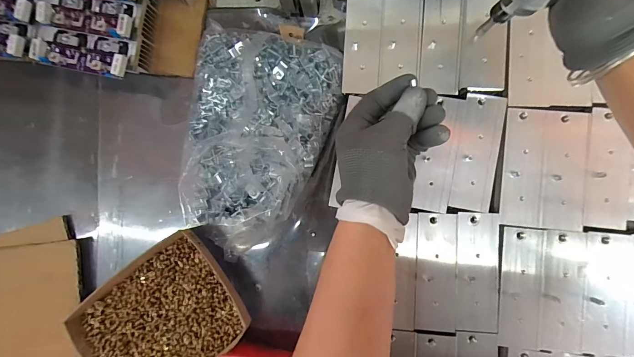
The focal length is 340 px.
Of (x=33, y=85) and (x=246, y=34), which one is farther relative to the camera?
(x=33, y=85)

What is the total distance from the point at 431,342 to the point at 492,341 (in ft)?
0.206

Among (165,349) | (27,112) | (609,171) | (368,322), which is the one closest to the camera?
(368,322)

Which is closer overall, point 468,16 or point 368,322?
point 368,322

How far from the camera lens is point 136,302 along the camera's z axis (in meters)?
0.388

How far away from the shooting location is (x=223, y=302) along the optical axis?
37.9 cm

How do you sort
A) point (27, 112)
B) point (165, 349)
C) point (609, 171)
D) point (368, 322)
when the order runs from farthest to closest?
point (27, 112), point (165, 349), point (609, 171), point (368, 322)

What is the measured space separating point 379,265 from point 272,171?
0.567 feet

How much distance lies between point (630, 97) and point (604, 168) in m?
0.152

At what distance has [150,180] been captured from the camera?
415 mm

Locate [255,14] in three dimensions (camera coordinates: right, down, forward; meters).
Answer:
(-0.071, -0.190, 0.386)

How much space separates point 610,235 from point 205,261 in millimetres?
433

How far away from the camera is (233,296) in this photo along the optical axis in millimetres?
372

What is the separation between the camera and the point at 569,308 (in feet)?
1.140

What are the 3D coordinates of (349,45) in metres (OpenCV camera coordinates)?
(0.037, -0.148, 0.370)

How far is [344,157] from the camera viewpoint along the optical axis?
0.288 meters

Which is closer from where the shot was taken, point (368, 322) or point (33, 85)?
point (368, 322)

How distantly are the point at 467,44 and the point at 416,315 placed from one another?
0.296 meters

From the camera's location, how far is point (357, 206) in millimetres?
261

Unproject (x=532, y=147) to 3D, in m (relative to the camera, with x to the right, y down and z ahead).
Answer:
(0.229, -0.033, 0.354)

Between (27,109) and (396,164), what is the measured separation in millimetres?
474

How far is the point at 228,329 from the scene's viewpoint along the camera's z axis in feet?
1.258

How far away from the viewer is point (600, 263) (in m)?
0.348
